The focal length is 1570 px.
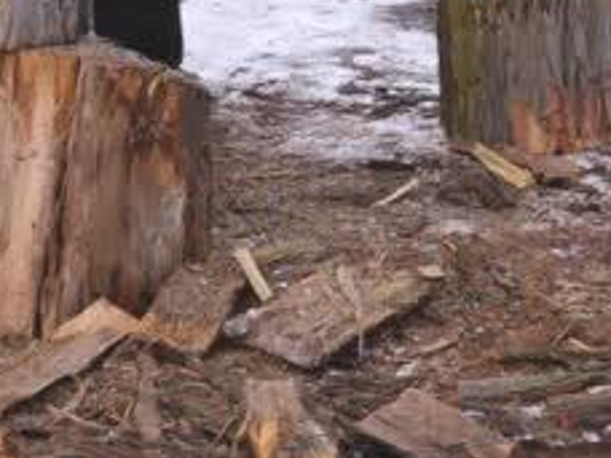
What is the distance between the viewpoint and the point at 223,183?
116 inches

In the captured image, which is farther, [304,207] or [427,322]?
[304,207]

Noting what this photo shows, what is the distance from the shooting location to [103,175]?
2.25 metres

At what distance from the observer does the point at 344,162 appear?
3.12 m

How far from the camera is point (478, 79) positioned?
10.2 ft

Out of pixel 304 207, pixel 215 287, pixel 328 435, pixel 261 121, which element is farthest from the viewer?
pixel 261 121

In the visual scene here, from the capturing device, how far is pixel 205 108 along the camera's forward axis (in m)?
2.35

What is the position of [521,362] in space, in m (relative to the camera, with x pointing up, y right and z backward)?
(-0.19, 0.30, -2.25)

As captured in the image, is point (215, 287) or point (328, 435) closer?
point (328, 435)

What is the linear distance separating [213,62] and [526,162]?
3.88 feet

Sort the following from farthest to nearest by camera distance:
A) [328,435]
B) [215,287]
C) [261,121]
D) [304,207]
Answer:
[261,121], [304,207], [215,287], [328,435]

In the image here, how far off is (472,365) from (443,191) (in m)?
0.69

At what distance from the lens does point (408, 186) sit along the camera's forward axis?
116 inches

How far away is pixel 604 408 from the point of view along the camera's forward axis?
2094mm

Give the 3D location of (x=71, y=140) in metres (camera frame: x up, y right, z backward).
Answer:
(0.13, -0.33, -2.21)

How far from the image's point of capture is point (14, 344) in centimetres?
227

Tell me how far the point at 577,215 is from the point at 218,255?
0.69 m

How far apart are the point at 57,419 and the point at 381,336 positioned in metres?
0.53

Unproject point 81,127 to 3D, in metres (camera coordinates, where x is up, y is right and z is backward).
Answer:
(0.14, -0.32, -2.21)

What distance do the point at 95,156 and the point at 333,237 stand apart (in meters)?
0.56

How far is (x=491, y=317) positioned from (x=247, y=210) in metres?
0.58

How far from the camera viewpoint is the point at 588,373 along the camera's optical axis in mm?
2178

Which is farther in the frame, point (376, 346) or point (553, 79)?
point (553, 79)
